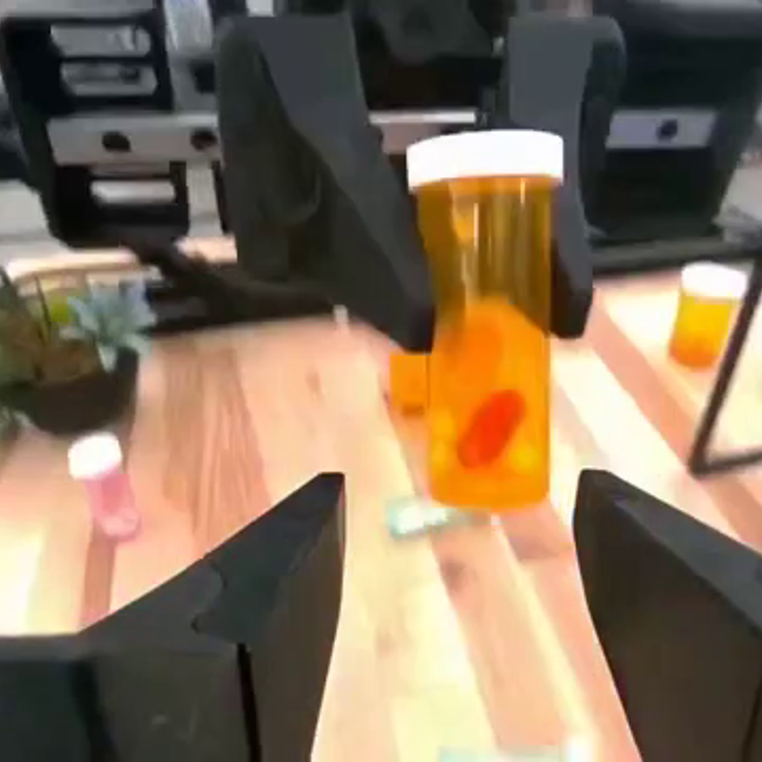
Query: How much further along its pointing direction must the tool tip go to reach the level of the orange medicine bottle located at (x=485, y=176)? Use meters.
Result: 0.011 m
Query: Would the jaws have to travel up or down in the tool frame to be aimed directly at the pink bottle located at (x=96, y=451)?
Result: Down
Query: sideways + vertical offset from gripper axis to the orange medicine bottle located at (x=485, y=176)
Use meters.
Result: Right 0.002 m, up 0.049 m
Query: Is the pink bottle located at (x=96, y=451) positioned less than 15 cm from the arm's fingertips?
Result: No
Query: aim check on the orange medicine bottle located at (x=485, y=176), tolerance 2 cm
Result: No
